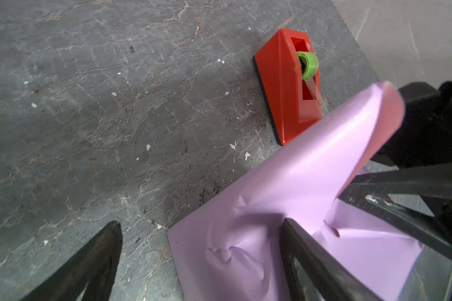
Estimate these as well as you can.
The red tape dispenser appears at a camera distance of 26.6 centimeters.
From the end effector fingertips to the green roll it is 25.5 centimeters.
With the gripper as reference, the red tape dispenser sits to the right.
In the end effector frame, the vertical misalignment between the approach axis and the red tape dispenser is 1.3 centimeters up.
